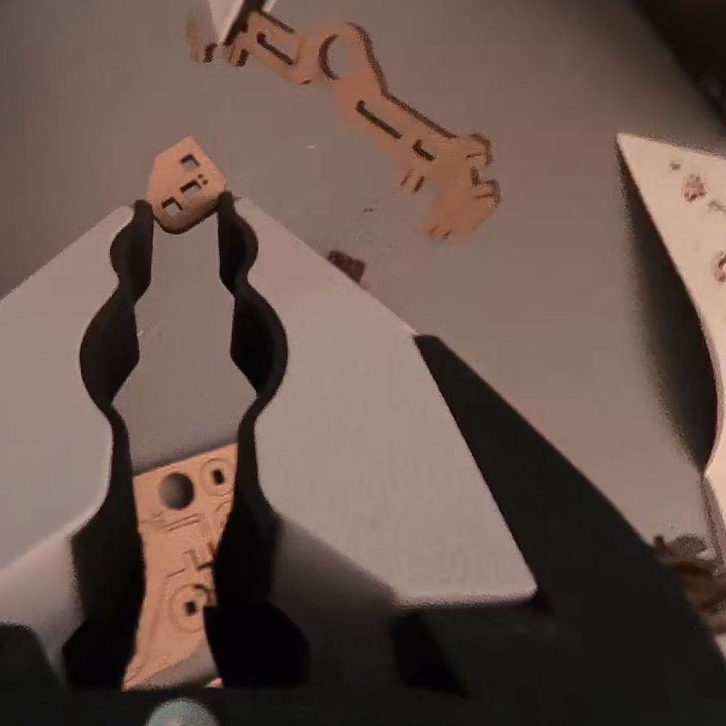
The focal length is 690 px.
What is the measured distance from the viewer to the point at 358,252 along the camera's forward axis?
0.831ft

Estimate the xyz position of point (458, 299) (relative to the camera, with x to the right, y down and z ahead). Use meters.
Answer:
(0.031, -0.025, 0.266)

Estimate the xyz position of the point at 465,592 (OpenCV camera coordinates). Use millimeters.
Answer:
(8, 21, 72)

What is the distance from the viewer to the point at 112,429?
7.9 centimetres

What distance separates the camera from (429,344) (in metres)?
0.10

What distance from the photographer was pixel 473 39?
319 mm

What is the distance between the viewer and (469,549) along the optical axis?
7.6 cm

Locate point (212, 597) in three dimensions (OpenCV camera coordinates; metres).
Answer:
(-0.042, 0.061, 0.190)

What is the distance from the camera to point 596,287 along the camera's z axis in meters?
0.30

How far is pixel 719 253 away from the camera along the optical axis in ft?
1.03

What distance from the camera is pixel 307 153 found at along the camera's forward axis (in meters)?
0.26

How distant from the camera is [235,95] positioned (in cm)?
25.1
